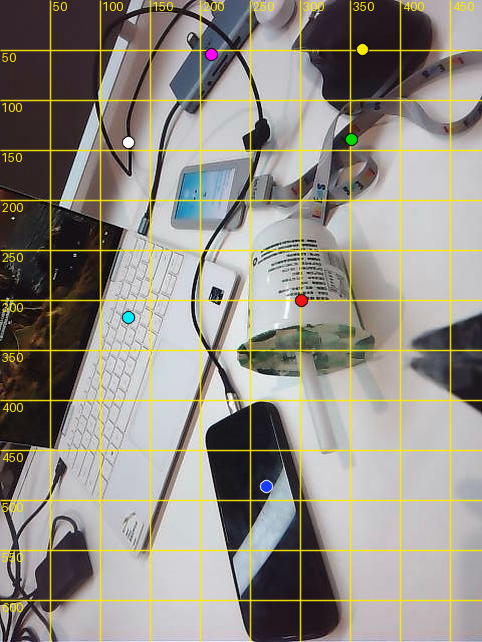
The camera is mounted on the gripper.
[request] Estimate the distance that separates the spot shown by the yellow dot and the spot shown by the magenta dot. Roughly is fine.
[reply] 207mm
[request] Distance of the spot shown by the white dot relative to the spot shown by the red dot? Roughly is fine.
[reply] 426mm
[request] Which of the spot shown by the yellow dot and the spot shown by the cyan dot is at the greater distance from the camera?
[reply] the spot shown by the cyan dot
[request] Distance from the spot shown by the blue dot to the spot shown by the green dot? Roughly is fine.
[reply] 275mm
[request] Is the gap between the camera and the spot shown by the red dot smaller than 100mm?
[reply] no
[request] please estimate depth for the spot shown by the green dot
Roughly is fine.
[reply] 355mm
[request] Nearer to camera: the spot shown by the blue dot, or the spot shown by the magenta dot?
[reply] the spot shown by the blue dot
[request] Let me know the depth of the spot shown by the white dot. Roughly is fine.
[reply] 597mm
